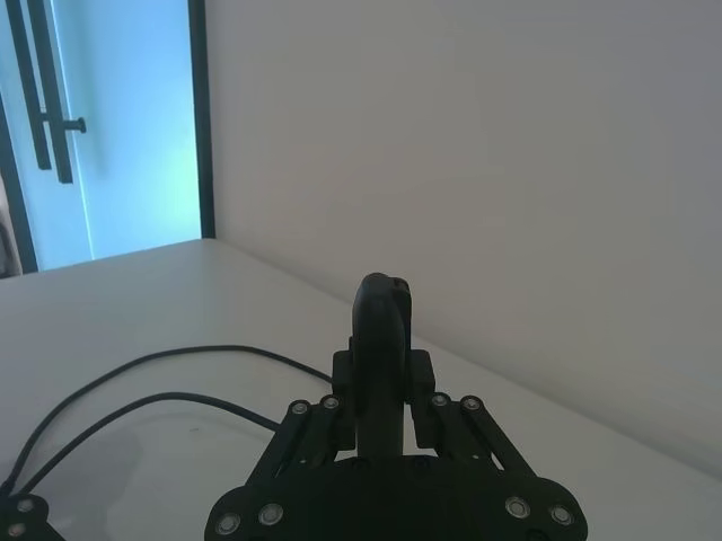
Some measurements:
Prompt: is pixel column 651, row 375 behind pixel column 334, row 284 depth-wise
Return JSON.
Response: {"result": false}

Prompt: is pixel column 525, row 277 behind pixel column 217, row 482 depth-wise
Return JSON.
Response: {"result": true}

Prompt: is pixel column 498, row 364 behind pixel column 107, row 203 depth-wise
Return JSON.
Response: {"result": false}

